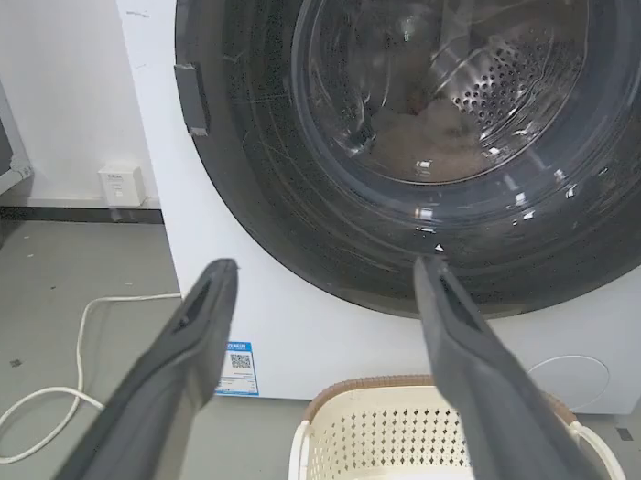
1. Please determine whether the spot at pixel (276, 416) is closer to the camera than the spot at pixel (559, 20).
no
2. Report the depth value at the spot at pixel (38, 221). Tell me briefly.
Depth: 123.0 cm.
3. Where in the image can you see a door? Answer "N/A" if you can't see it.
(261, 181)
